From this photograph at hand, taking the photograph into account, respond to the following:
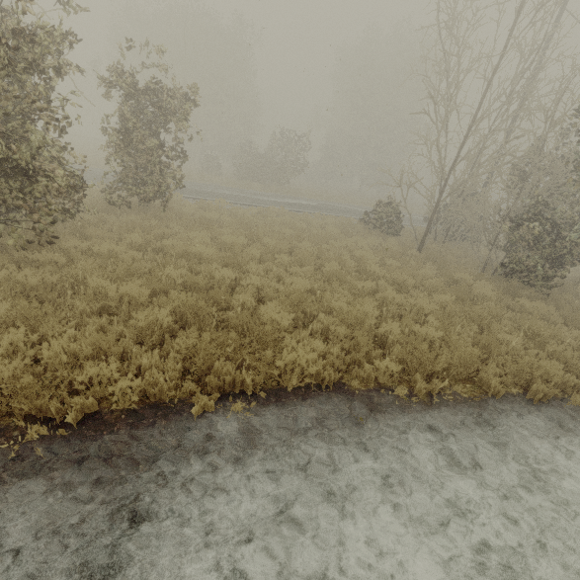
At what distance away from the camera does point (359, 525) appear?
3375 millimetres

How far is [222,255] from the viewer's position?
9.22 m

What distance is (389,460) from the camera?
13.6 ft

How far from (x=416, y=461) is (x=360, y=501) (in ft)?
3.54

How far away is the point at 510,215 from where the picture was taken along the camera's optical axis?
11.7m

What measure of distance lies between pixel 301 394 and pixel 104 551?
285 cm

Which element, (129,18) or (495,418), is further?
(129,18)

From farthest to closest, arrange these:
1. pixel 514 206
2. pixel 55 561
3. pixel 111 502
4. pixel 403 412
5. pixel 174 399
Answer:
1. pixel 514 206
2. pixel 403 412
3. pixel 174 399
4. pixel 111 502
5. pixel 55 561

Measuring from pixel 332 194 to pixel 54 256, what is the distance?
3011 cm

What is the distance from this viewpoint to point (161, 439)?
12.5 ft

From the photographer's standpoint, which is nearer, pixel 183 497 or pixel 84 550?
pixel 84 550

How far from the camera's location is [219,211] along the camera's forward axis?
47.0ft

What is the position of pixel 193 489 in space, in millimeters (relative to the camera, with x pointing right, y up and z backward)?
(-1031, -2132, -3370)

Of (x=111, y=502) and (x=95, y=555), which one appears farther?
(x=111, y=502)

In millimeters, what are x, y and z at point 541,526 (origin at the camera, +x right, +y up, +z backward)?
(2995, -2806, -3699)

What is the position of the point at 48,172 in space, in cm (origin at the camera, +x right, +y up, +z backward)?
(-517, 252, -687)

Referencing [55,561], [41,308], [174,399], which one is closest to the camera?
[55,561]

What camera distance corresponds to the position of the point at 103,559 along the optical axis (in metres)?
2.73

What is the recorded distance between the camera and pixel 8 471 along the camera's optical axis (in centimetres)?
318

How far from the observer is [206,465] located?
3630mm

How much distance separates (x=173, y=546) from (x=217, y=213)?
11.8 meters
